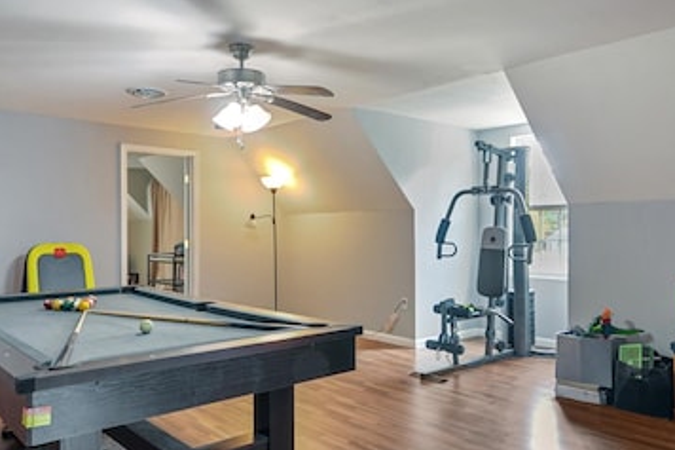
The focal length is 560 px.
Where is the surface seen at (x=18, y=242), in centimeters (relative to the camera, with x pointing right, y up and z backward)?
(-309, -16, -540)

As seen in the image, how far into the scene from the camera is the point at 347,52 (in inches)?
146

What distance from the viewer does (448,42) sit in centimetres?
350

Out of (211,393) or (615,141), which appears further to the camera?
(615,141)

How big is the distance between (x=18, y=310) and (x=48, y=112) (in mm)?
2731

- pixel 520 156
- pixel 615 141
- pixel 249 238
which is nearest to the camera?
pixel 615 141

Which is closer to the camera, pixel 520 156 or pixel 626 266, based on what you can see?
pixel 626 266

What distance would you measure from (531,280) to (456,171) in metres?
1.48

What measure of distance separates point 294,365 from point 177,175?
571 centimetres

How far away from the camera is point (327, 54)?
375 centimetres

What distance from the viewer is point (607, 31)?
10.8 ft

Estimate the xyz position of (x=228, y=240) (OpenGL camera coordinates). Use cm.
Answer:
(-137, -18, -701)

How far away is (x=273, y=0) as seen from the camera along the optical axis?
2850mm

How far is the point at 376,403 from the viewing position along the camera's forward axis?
4.22 m

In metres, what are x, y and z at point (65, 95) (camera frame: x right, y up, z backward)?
(-2.35, 1.12, -4.81)

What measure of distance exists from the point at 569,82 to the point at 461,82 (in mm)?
903

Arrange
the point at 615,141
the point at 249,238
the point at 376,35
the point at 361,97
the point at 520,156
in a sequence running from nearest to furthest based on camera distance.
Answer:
the point at 376,35
the point at 615,141
the point at 361,97
the point at 520,156
the point at 249,238

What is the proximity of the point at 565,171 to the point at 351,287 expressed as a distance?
3.01 metres

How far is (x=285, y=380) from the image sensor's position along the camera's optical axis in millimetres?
2320

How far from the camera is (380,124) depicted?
5.65m

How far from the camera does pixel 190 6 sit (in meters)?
2.88

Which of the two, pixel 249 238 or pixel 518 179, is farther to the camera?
pixel 249 238

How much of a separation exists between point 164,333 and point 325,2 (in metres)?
1.83
